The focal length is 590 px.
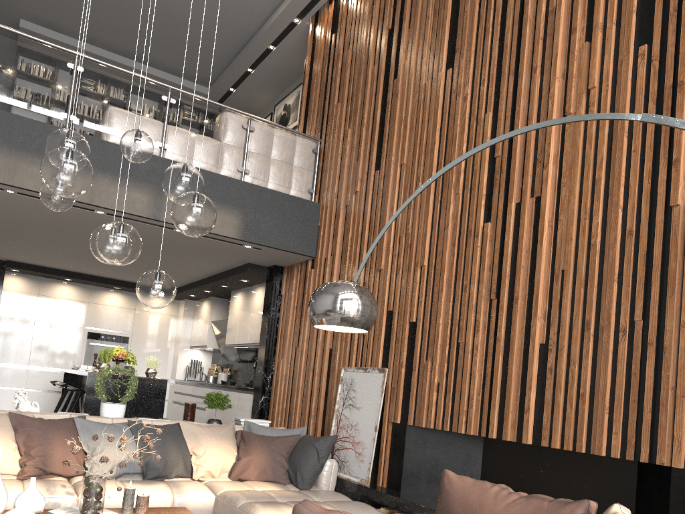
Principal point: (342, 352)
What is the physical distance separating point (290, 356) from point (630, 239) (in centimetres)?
410

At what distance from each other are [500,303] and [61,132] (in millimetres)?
2819

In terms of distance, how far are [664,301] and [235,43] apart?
290 inches

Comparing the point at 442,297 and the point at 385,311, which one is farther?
the point at 385,311

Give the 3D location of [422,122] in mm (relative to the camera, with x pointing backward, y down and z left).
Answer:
(-5057, -1987, -690)

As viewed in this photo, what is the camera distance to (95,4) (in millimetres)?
7705

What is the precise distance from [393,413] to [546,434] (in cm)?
155

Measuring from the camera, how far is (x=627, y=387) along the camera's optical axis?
317 centimetres

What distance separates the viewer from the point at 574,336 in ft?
11.3

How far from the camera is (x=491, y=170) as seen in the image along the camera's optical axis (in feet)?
14.0

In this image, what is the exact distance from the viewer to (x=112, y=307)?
9778 mm

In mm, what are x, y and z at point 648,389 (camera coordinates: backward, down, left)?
(-3045, 191, -1591)

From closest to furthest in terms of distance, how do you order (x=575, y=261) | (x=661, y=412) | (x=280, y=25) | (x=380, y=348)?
(x=661, y=412), (x=575, y=261), (x=380, y=348), (x=280, y=25)

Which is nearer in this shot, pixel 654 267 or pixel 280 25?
pixel 654 267

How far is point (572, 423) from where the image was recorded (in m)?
3.41

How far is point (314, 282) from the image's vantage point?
20.9ft

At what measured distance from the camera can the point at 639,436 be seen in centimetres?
307

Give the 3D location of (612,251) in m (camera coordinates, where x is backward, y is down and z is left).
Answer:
(-3.31, -0.57, -1.53)

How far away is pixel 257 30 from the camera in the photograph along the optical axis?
7914 millimetres

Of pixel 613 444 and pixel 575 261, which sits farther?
pixel 575 261

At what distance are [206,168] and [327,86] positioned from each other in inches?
73.3

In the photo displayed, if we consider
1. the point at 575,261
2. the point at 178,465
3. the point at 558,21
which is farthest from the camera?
the point at 178,465

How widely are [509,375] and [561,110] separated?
173cm
